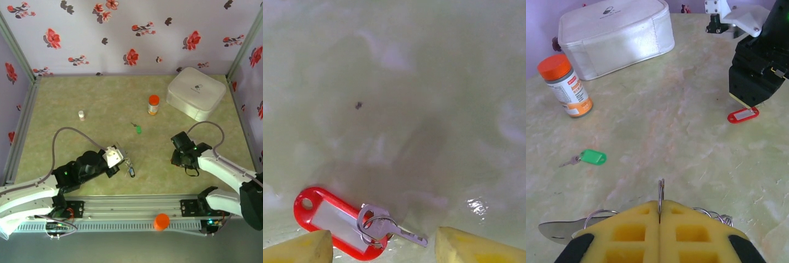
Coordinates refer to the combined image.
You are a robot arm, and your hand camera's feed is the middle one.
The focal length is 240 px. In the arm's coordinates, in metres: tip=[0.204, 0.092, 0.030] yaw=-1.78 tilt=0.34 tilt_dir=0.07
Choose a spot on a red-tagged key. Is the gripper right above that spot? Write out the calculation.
Red-tagged key: pixel (341, 217)
Where the gripper would land: (387, 217)
Offset right in the picture ≈ -0.023 m
Offset up in the picture ≈ 0.001 m
Picture right, in the arm's axes = (cos(yaw), sin(yaw)) = (cos(-1.78), sin(-1.78)) = (-0.208, -0.978)
Picture up, in the arm's axes = (-sin(yaw), cos(yaw)) = (0.978, -0.208)
Move = offset right · picture right + offset up · picture up = -0.023 · (-0.208, -0.978) + 0.001 · (0.978, -0.208) = (0.006, 0.022) m
New position = tip + move = (0.204, 0.092) + (0.006, 0.022) = (0.210, 0.114) m
Distance to move = √(0.006² + 0.022²) = 0.023 m
Lined up (within 0.02 m)? 0.023 ≥ 0.02, so no
